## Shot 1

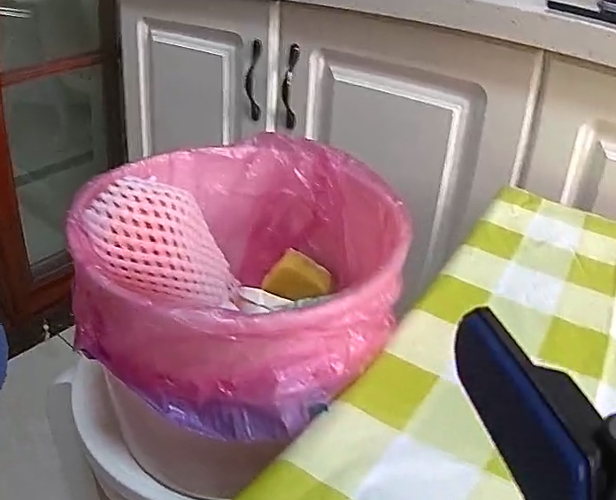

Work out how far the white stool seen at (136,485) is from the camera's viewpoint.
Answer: The depth is 418 mm.
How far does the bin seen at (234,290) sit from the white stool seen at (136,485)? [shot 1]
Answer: It comes to 190 mm.
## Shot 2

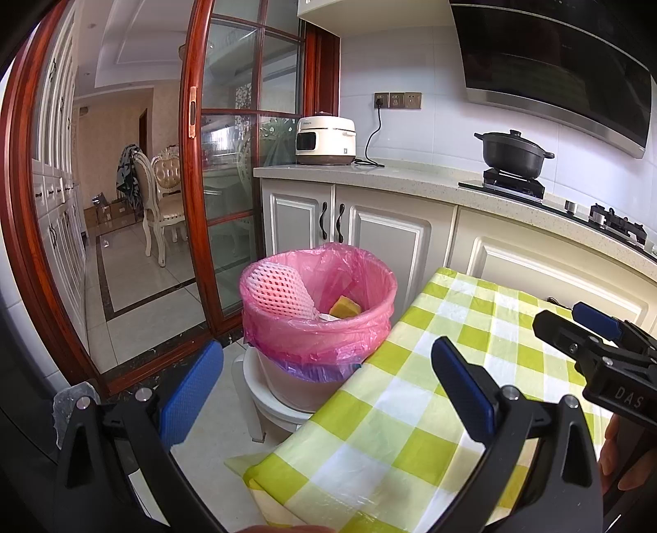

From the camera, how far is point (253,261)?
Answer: It's 1323 mm away.
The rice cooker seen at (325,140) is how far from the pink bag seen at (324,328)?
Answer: approx 904 mm
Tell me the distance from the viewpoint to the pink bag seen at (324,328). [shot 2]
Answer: Its depth is about 283 mm.
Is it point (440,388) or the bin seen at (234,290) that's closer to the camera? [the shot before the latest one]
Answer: Looks like point (440,388).
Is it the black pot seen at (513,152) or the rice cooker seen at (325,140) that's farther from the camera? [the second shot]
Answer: The rice cooker lies farther out.
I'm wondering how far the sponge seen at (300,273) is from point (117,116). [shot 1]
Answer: approx 964 mm
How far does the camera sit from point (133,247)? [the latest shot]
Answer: Roughly 2343 mm from the viewpoint.
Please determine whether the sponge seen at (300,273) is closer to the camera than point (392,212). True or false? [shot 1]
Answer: false
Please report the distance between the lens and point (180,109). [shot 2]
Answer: Its depth is about 723 mm.
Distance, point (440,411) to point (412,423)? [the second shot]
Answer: The distance is about 39 mm.
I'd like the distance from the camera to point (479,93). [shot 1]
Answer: About 623 mm from the camera.
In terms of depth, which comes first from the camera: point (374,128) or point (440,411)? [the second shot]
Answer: The closer one is point (440,411).
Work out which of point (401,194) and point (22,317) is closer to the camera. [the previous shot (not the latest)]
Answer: Point (401,194) is closer to the camera.
